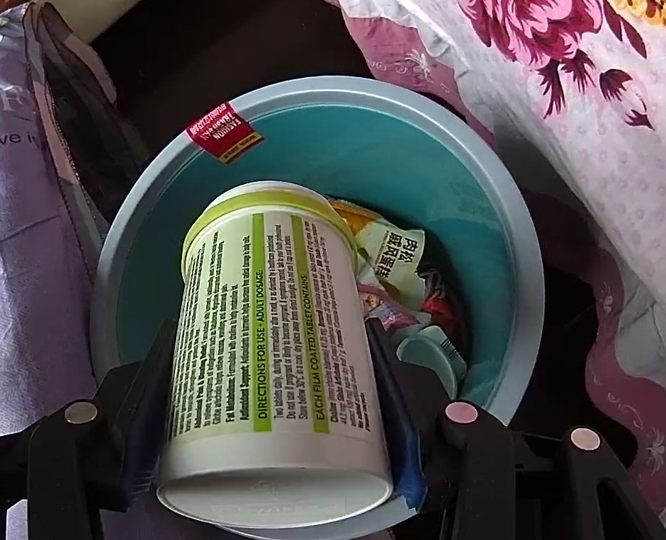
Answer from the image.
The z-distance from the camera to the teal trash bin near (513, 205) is 18 centimetres.
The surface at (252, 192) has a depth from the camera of 12 centimetres.
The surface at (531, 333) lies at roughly 16 centimetres from the camera.
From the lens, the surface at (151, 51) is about 96 centimetres away.
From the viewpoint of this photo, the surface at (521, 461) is 7 centimetres away.
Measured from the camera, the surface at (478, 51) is 25 centimetres away.
